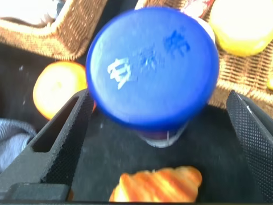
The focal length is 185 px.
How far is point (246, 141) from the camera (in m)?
0.101
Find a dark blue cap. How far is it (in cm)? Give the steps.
Position in the image: (153, 65)
Edge pixels: (117, 121), (187, 15)
Size in pixels = √((187 - 117)² + (121 - 15)²) = 127 px
Physical size ≈ 6.3 cm
Depth = focal length · physical size / size in pixels = 185 · 6.3 / 127 = 9.2 cm
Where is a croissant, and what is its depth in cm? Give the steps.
Position in the image: (159, 185)
Edge pixels: (117, 184), (201, 184)
Size in pixels = 201 - 117 = 84 px
Physical size ≈ 9.1 cm
Depth = focal length · physical size / size in pixels = 185 · 9.1 / 84 = 20.0 cm
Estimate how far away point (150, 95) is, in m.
0.085
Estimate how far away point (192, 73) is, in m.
0.085
